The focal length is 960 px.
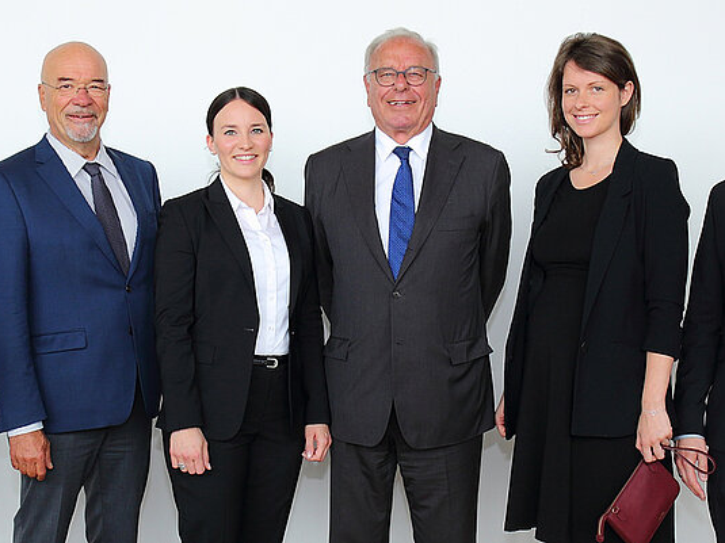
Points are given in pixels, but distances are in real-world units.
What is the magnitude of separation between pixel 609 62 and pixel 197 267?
1301mm

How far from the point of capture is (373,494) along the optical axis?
2902 mm

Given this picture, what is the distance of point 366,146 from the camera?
9.72 ft

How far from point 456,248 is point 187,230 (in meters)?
0.78

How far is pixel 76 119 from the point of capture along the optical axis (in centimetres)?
276

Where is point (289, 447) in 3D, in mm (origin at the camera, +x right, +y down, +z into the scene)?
(-211, 506, 2750)

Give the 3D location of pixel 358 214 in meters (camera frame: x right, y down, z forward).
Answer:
(-0.01, -0.17, 2.86)

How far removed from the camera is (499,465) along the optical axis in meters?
3.90

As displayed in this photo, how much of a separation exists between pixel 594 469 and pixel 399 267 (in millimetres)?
787

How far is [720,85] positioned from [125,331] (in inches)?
102

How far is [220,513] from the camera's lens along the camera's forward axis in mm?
2642

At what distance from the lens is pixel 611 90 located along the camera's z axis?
2781 millimetres

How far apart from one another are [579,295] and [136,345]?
1.28 metres

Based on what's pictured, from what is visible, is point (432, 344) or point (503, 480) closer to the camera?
point (432, 344)

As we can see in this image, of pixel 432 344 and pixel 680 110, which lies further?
pixel 680 110

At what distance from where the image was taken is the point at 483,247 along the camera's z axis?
2.97m

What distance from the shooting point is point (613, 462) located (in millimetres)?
2720

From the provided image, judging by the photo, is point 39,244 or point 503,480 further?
point 503,480

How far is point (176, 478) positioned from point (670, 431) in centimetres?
136

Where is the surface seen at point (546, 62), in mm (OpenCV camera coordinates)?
(741, -842, 3926)

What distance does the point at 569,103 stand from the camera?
2815 millimetres
